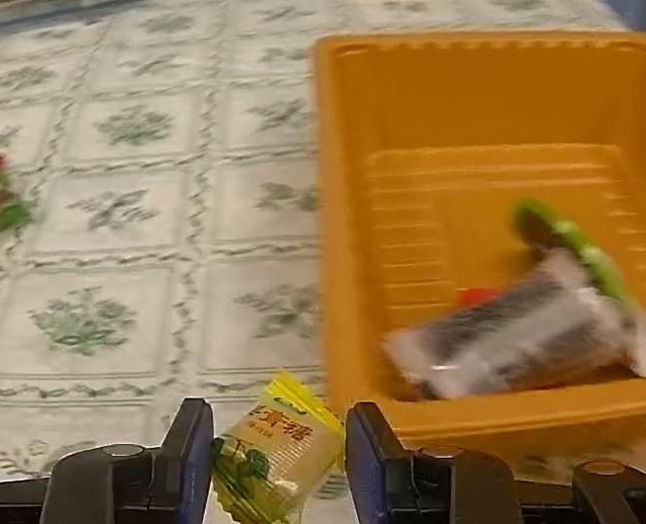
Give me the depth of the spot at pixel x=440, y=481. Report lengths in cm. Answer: roughly 9.7 cm
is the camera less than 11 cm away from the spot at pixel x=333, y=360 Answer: no
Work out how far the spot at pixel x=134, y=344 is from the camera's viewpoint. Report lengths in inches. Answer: roughly 12.5 in
